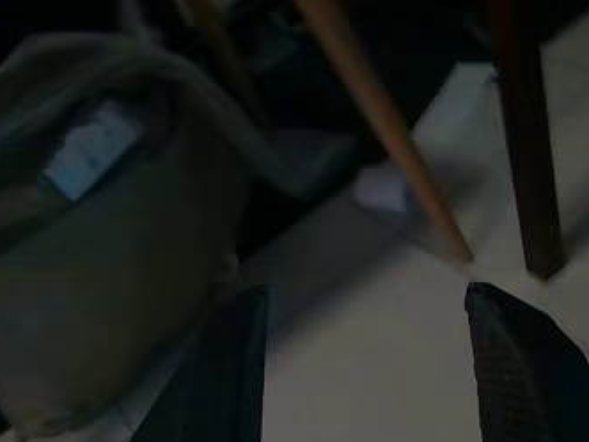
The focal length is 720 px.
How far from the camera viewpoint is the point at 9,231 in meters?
0.92

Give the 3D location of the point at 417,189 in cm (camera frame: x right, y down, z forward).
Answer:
(17.8, -4.7, 104.2)

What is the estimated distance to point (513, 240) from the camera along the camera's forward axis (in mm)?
1127

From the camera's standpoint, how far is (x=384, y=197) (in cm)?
124.5

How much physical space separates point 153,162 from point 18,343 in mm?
319

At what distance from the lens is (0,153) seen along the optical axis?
986 millimetres

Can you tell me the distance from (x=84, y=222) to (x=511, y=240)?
644mm

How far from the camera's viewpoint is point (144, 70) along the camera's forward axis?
1061mm

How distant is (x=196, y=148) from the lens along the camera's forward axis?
1063 millimetres

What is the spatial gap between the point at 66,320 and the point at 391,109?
0.53 m

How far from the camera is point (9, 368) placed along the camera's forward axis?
3.399 feet

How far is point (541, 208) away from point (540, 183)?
0.04 metres

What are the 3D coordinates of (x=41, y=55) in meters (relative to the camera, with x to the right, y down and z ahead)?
(-0.400, -0.262, 1.134)

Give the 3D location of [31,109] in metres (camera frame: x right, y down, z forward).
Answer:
(-0.381, -0.162, 1.035)

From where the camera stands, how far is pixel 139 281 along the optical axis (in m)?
1.03

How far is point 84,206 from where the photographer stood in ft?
3.04

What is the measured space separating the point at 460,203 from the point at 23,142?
70.2 centimetres
